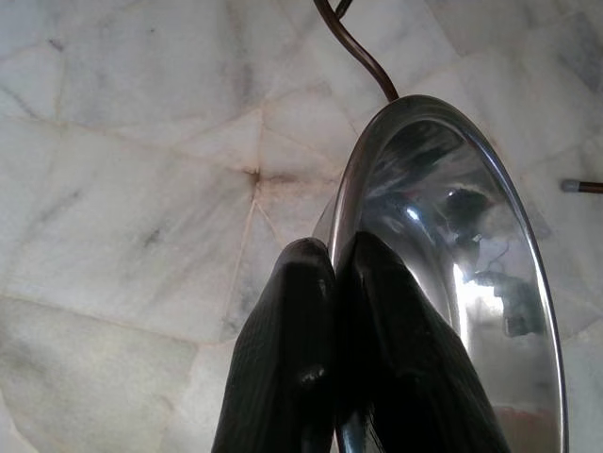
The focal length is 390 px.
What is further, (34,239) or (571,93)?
(571,93)

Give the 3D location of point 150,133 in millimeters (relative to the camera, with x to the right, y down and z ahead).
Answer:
(-303, -186, 741)

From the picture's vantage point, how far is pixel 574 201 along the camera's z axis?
83.0cm

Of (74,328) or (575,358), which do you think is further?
(575,358)

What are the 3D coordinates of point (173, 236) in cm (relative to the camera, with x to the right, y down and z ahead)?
(-24.2, 1.4, 70.1)

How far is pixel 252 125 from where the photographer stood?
76.7cm

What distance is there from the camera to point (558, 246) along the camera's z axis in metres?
0.812

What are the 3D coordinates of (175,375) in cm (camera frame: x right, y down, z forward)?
(-22.4, 25.1, 65.7)

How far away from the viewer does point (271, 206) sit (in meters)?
0.731

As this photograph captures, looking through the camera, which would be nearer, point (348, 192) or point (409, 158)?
point (348, 192)

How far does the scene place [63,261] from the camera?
675 millimetres

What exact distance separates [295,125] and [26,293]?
22.68 inches

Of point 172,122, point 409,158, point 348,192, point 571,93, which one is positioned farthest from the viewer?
point 571,93

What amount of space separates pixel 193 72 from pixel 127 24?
19.2 cm

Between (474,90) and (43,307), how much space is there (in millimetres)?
956

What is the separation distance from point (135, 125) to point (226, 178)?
210 millimetres

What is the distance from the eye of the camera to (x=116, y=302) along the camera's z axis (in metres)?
0.670

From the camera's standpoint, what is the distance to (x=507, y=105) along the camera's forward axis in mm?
844

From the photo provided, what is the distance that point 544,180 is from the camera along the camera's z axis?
82.9 centimetres

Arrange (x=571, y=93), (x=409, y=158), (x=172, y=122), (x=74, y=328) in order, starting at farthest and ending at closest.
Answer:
(x=571, y=93) > (x=172, y=122) > (x=74, y=328) > (x=409, y=158)

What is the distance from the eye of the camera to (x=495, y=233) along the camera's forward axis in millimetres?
201

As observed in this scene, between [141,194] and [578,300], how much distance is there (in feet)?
2.961

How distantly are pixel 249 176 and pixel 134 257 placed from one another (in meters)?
0.256
